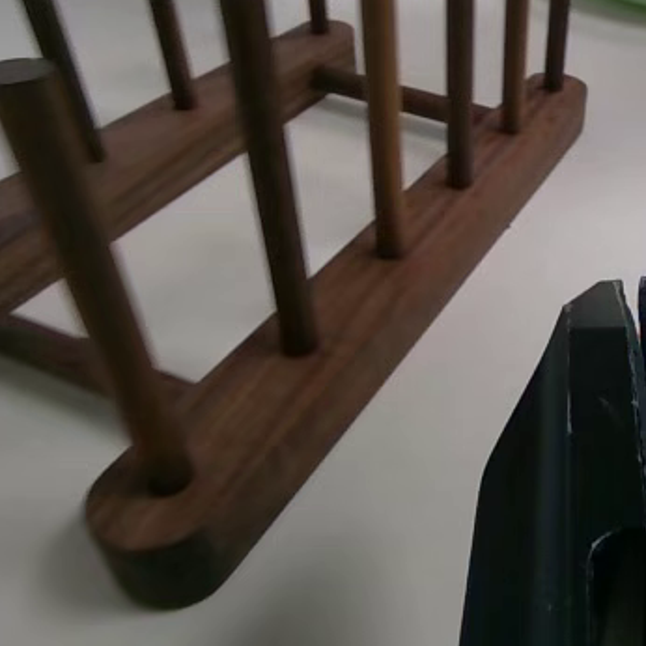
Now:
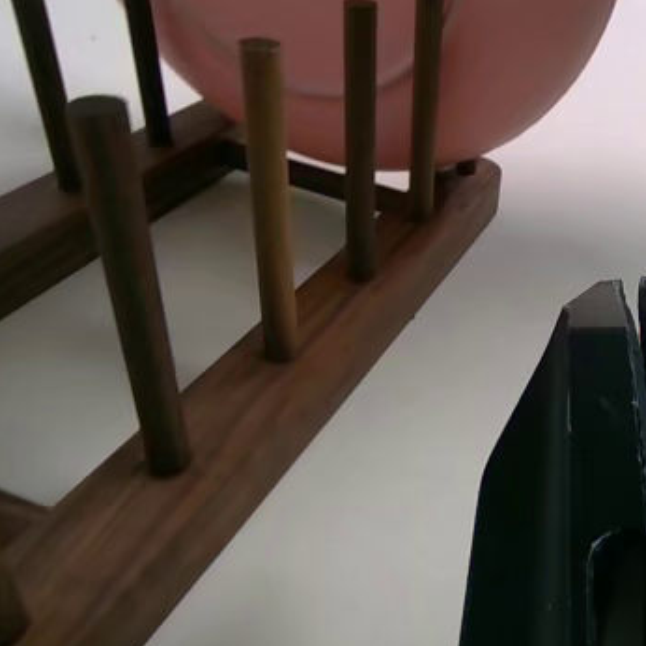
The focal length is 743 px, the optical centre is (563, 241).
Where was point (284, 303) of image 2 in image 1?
[396, 202]
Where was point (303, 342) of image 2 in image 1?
[411, 241]
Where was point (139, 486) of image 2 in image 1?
[274, 364]
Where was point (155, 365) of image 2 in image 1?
[289, 244]
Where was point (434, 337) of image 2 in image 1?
[530, 244]
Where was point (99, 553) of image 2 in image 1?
[247, 417]
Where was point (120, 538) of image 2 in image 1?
[263, 406]
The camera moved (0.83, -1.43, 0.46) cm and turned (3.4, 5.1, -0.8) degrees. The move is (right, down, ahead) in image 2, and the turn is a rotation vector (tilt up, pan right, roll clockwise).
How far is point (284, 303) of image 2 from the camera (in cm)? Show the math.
Match in image 1: (396, 202)
Lens distortion: small
Without the rotation = (396, 202) rotated by (-3.4, -5.1, 0.8) degrees = (325, 243)
Disparity in y = 243 − 303 = -60 px
Pixels from centre = 243 − 241 = 2 px
Depth = (focal length × move down − pixels from centre × move ahead) / disparity = (743 × (-1.43) − 2 × 0.46) / (-60) = (-1062.49 − 0.92) / (-60) = -1063.41 / (-60) = 17.7 cm
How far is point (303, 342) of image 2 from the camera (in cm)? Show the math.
Match in image 1: (411, 241)
Lens distortion: small
Without the rotation = (411, 241) rotated by (-3.4, -5.1, 0.8) degrees = (340, 283)
Disparity in y = 283 − 342 = -59 px
Pixels from centre = 283 − 241 = 42 px
Depth = (focal length × move down − pixels from centre × move ahead) / disparity = (743 × (-1.43) − 42 × 0.46) / (-59) = (-1062.49 − 19.32) / (-59) = -1081.81 / (-59) = 18.3 cm
